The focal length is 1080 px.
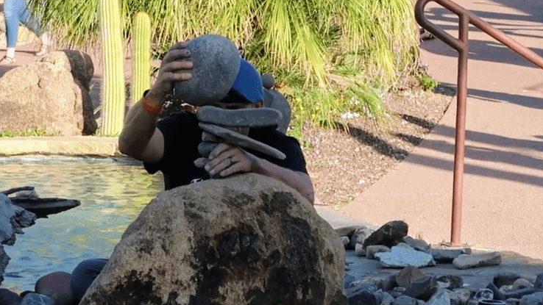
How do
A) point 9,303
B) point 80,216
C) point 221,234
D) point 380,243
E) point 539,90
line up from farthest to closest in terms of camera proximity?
point 539,90, point 80,216, point 380,243, point 9,303, point 221,234

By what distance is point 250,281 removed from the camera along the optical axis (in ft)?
9.84

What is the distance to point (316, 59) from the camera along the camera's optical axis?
9.14 metres

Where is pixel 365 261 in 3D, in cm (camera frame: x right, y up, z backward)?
(42, -48, -484)

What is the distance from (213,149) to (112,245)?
2538 mm

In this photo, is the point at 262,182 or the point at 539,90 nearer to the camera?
the point at 262,182

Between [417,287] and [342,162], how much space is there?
5.37 metres

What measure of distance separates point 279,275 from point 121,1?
6740mm

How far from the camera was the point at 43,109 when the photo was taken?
946 centimetres

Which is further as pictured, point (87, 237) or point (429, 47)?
point (429, 47)

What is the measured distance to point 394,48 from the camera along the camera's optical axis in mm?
9913

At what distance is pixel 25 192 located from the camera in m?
5.00

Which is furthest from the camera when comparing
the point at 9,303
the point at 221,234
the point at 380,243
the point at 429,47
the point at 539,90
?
the point at 429,47

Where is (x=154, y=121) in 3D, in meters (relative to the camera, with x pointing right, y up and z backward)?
(-0.35, 0.09, -3.26)

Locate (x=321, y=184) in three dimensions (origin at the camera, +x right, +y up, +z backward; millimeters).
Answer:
(398, -254, -8710)

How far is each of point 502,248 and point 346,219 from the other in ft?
3.92

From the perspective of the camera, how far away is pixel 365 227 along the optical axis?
5407 millimetres

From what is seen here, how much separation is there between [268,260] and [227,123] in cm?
40

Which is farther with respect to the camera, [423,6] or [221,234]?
[423,6]

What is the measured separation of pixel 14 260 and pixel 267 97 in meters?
1.64

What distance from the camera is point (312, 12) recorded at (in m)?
9.30

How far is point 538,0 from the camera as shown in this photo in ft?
55.9

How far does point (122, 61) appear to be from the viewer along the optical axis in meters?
9.02
